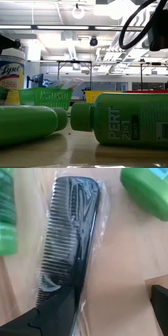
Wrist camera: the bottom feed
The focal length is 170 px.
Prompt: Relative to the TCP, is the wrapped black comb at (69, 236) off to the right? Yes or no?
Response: no

